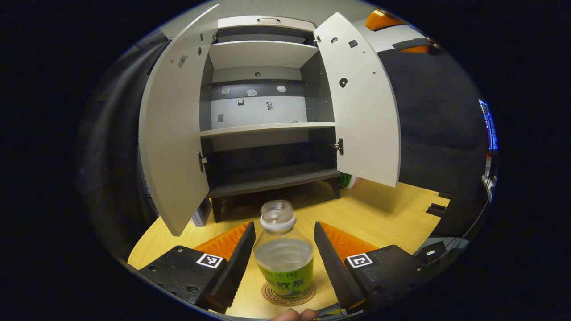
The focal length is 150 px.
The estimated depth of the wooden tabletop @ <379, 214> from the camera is 36.4 cm.
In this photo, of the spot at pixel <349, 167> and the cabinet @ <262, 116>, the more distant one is the cabinet @ <262, 116>.
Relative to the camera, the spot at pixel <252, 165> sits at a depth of 65.1 cm.
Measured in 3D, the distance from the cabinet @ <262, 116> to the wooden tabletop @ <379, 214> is 66.9 cm.
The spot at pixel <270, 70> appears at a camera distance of 60.8 cm.
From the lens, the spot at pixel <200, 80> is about 30.1 cm away.
